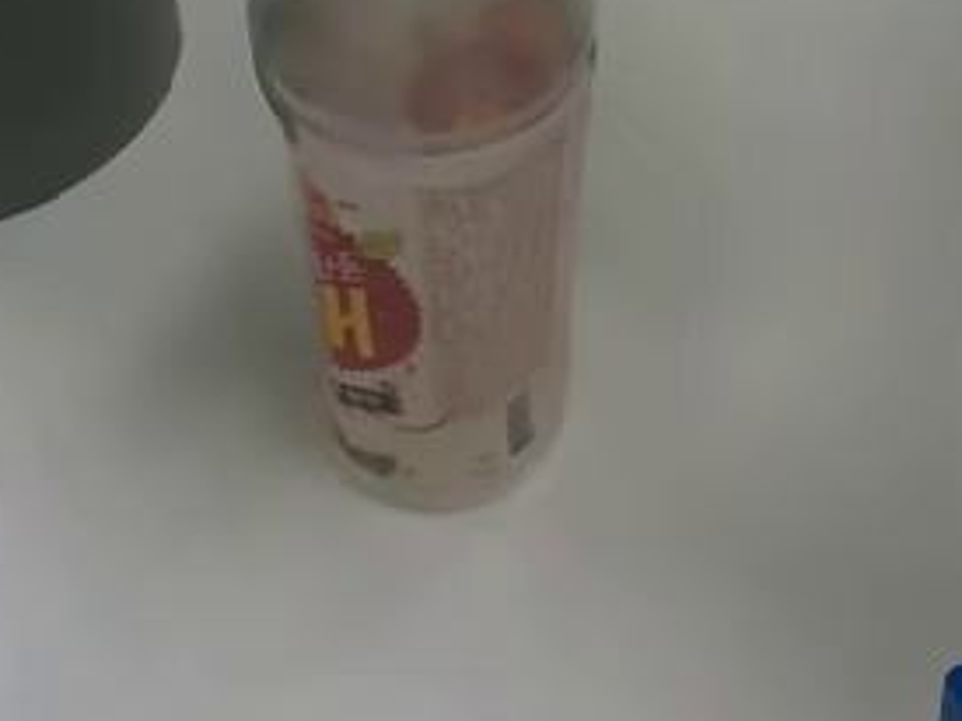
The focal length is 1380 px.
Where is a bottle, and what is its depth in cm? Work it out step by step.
Location: (425, 43)
Endpoints: (277, 115), (592, 49)
Apparent span = √((592 - 277)² + (115 - 49)²) = 322 px
Physical span ≈ 6.2 cm
Depth = focal length · physical span / apparent span = 1380 · 6.2 / 322 = 26.6 cm
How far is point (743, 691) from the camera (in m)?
0.336
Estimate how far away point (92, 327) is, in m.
0.404
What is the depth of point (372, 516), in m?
0.366
